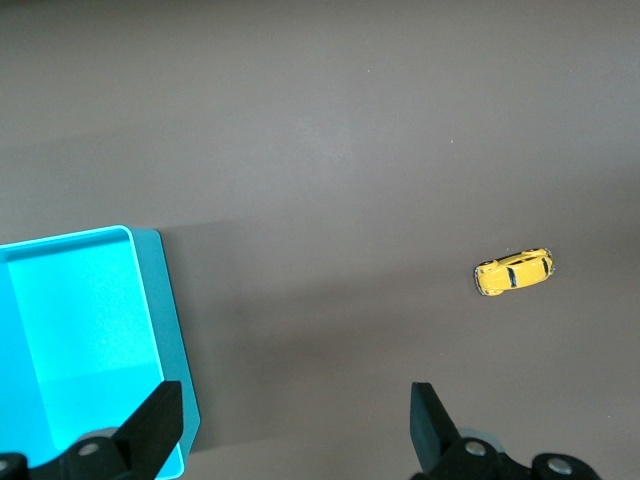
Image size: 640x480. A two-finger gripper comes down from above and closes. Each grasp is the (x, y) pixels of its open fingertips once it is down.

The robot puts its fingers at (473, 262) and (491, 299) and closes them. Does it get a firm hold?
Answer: No

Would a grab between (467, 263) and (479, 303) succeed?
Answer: No

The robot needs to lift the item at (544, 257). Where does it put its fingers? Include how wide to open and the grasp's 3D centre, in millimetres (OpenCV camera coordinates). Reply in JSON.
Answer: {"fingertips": [[507, 250], [518, 290]], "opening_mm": 61, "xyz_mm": [272, 37, 553]}

